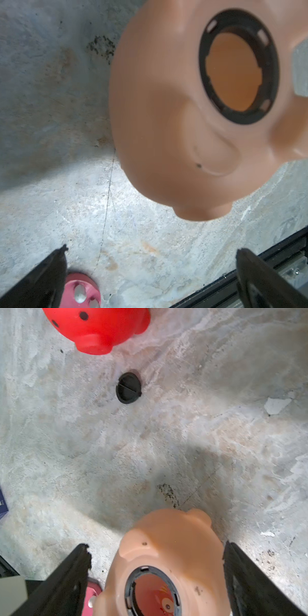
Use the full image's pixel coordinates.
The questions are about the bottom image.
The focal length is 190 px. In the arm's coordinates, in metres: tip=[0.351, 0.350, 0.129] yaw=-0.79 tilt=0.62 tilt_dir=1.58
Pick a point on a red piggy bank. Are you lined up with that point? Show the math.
Red piggy bank: pixel (92, 311)
Going straight down, the gripper lands at: (205, 491)
Error right in the image: about -0.082 m
Error up in the image: about 0.154 m
Image right, in the arm's axes = (cos(yaw), sin(yaw)) = (cos(-0.79), sin(-0.79)) = (0.704, -0.710)
Image up, in the arm's axes = (-sin(yaw), cos(yaw)) = (0.710, 0.704)
Move = error right * image right + error up * image up = -0.082 * (0.704, -0.710) + 0.154 * (0.710, 0.704) = (0.052, 0.167) m
Target = tip + move = (0.351, 0.350) + (0.052, 0.167) = (0.403, 0.517) m
Distance to move = sqrt(0.052^2 + 0.167^2) = 0.175 m
Lined up (within 0.02 m)? 0.175 >= 0.02, so no
